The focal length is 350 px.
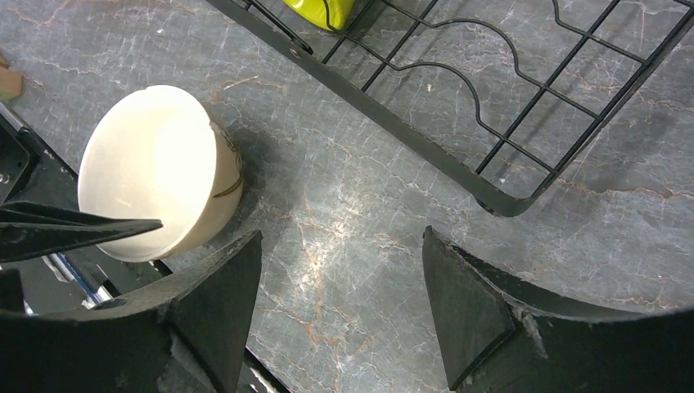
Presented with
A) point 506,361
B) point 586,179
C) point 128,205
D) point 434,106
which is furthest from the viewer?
point 128,205

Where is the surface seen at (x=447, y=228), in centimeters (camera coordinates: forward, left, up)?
(22.2, -6.4, -1.9)

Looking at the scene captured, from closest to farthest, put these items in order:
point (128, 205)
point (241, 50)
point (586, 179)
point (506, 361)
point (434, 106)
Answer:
point (506, 361) < point (586, 179) < point (434, 106) < point (128, 205) < point (241, 50)

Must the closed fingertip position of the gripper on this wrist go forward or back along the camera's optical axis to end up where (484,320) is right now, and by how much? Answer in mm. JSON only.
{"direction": "back", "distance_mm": 68}

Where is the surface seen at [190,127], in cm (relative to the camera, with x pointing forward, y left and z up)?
(26.7, 11.8, 5.3)

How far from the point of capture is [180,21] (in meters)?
0.330

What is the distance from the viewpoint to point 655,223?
7.41 inches

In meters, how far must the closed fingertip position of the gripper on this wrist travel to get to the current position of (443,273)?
0.049

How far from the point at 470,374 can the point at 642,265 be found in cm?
15.9

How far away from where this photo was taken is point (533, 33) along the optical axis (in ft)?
0.739

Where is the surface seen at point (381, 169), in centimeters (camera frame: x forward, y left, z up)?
(24.2, -2.5, 1.9)

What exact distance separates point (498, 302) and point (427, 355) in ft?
0.516

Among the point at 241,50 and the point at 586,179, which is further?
the point at 241,50

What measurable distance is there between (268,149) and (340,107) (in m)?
0.064

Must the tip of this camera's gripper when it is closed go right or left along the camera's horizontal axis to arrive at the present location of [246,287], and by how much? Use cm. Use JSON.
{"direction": "left", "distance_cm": 3.3}

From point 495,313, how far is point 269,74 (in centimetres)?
26.2

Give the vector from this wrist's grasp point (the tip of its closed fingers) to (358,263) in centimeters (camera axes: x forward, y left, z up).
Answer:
(8.7, -1.0, -2.7)

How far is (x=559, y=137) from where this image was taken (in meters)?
0.210

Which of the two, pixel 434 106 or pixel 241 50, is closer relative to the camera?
pixel 434 106

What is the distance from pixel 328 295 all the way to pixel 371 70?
164mm

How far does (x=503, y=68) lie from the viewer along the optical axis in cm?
22.7

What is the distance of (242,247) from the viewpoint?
0.119m

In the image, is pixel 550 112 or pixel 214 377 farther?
pixel 550 112

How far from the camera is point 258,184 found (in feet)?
0.892

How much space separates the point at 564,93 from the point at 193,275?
0.744 feet

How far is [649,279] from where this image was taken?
0.185 meters

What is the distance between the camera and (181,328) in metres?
0.075
